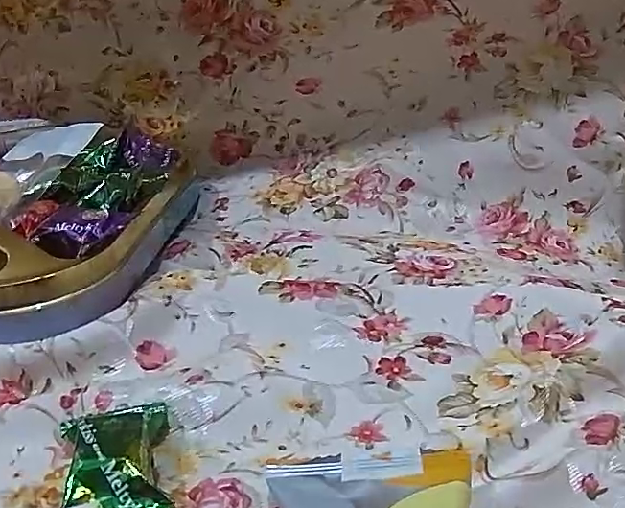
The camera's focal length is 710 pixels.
1. Tell me if the point at [504, 371] is farther away than the point at [160, 285].
no
2. Determine whether the point at [450, 357] is located at a distance greater than 600 millimetres from the camera.
no
3. whats closer to the camera the point at [365, 103] or the point at [598, 411]
the point at [598, 411]
4. Taking depth into account, what's the distance between the point at [243, 29] and the point at [450, 357]? A rough figure will do. Write numbers in words.
two hundred twenty-eight millimetres
5. What is the distance between the camera and the point at [243, 29]? A rough figure will do. Write numbers in words.
three hundred eighty millimetres
6. What's the distance to the point at [104, 427] from the camera position? A rough figure will do. Write numbers in words.
one hundred ninety-seven millimetres
7. How far does the point at [160, 285] sit from the point at [104, 427]? A rough figure will do. Write numbers in words.
eighty-nine millimetres
